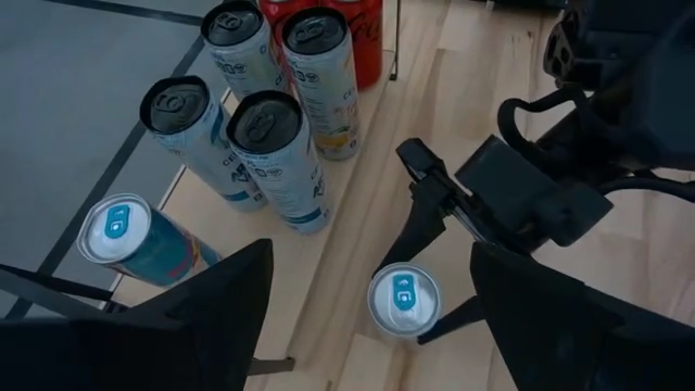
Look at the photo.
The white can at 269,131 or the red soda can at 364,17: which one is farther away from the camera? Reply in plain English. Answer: The more distant is the red soda can.
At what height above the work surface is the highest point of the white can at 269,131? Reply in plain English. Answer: It reaches 19.9 cm.
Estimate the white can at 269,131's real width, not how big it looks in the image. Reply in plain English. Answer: roughly 5.0 cm
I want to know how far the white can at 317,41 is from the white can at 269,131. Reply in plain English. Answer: That's roughly 9.1 cm.
